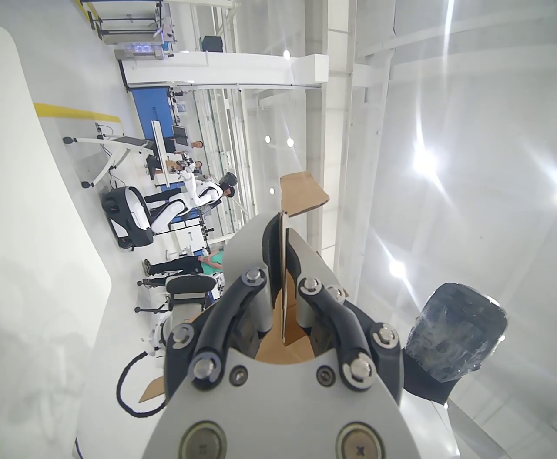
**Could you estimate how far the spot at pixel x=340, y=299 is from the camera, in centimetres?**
The spot at pixel x=340, y=299 sits about 8.3 centimetres away.

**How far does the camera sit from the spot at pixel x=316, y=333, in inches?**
Close to 3.4 inches.

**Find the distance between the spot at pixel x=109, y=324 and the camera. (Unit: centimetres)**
Close to 163.5 centimetres.

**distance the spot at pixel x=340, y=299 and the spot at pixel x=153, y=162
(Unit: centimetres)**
About 242.2 centimetres, straight-line.

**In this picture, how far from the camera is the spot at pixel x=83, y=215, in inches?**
66.7 inches.

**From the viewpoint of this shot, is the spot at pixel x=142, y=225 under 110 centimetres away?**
No

